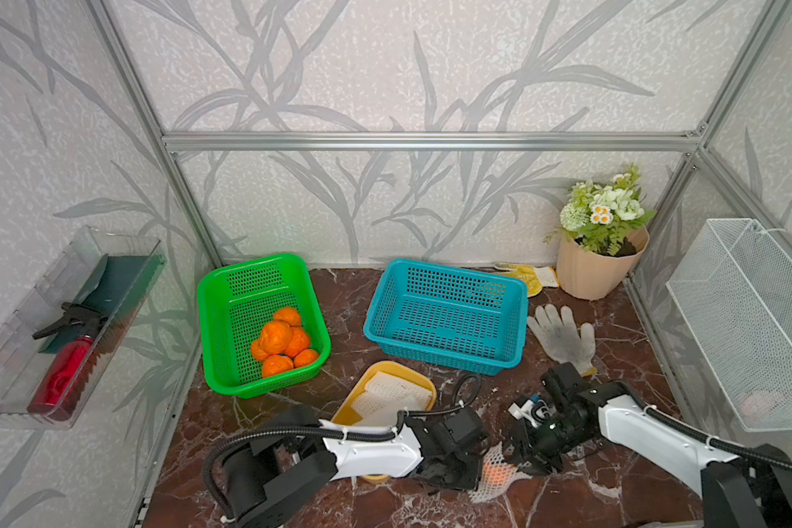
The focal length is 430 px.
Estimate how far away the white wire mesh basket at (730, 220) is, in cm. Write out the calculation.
Edges: (706, 220), (755, 220)
True size ≈ 9.5 cm
Size in pixels = 755 − 706 = 49 px
Distance = focal length × true size / size in pixels = 430 × 9.5 / 49 = 83.4 cm
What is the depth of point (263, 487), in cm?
45.9
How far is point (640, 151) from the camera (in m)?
1.005
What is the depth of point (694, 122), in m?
0.944
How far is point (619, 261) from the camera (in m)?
1.016
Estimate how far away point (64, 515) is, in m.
0.720
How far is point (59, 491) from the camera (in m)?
0.714
